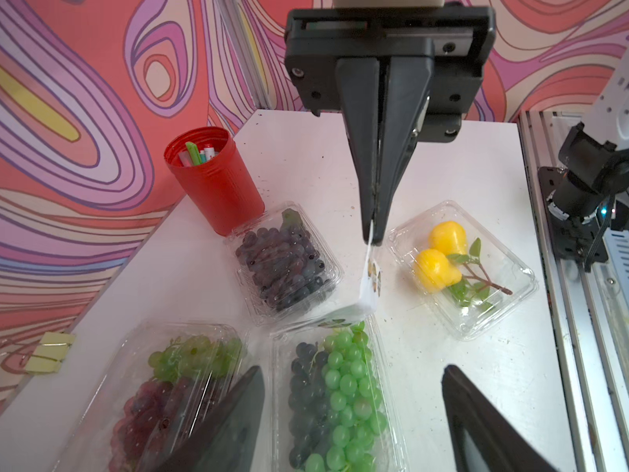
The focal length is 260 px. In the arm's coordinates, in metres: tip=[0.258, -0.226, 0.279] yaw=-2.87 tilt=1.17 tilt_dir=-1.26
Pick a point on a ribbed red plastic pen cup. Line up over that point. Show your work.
Ribbed red plastic pen cup: at (218, 196)
Going straight down, the gripper lands at: (378, 436)
Offset right in the picture ≈ -0.244 m
Offset up in the picture ≈ 0.305 m
Picture right, in the arm's axes = (cos(yaw), sin(yaw)) = (cos(-2.87), sin(-2.87)) = (-0.963, -0.268)
Picture up, in the arm's axes = (-sin(yaw), cos(yaw)) = (0.268, -0.963)
Move = offset right * picture right + offset up * picture up = -0.244 * (-0.963, -0.268) + 0.305 * (0.268, -0.963) = (0.317, -0.228) m
Goal = tip + move = (0.258, -0.226) + (0.317, -0.228) = (0.575, -0.454) m
Distance to move = sqrt(0.317^2 + (-0.228)^2) = 0.390 m
Lined up before moving (within 0.02 m)? 0.390 >= 0.02, so no
